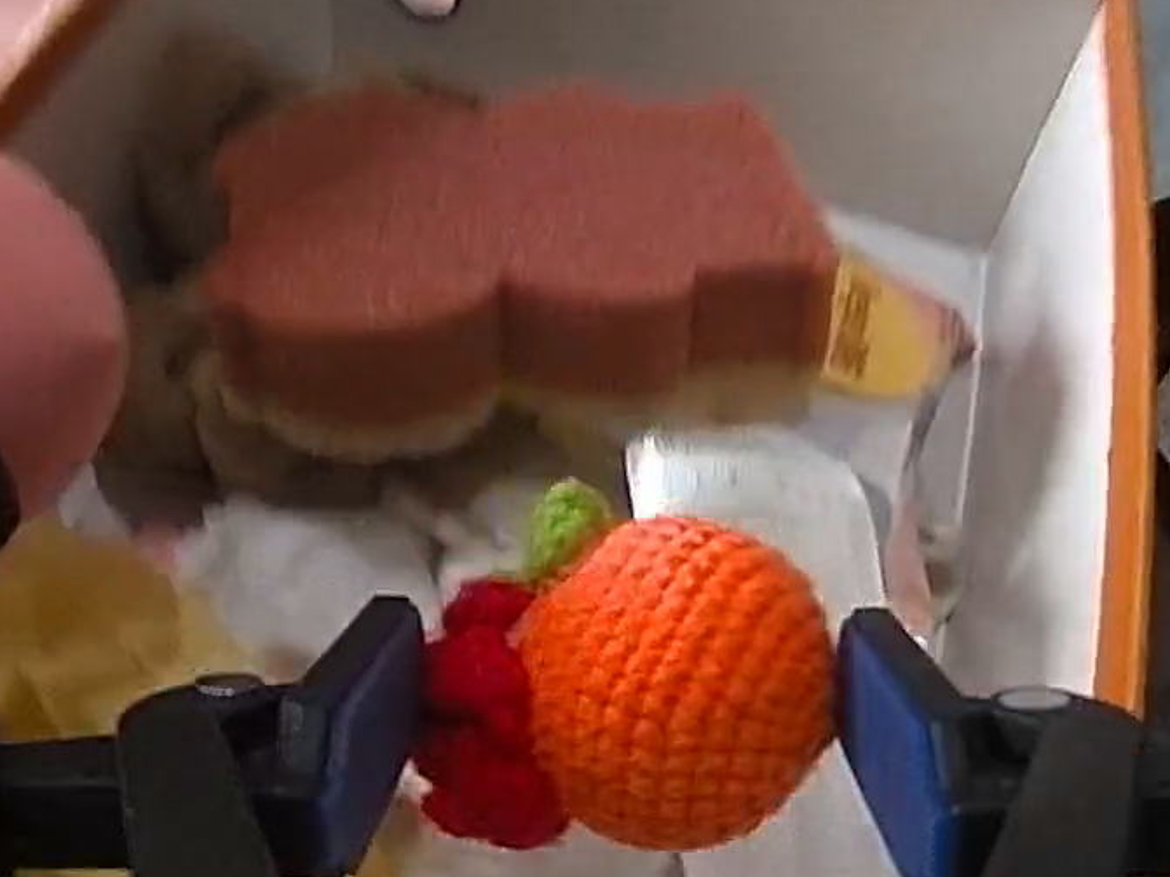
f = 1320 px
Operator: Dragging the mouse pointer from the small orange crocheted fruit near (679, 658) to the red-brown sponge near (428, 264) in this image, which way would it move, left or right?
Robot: left
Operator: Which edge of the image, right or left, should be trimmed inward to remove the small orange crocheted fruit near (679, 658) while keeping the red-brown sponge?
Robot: right
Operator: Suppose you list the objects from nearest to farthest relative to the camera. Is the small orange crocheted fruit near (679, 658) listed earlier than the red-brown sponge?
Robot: yes
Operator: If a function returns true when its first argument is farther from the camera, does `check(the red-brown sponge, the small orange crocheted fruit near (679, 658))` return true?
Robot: yes
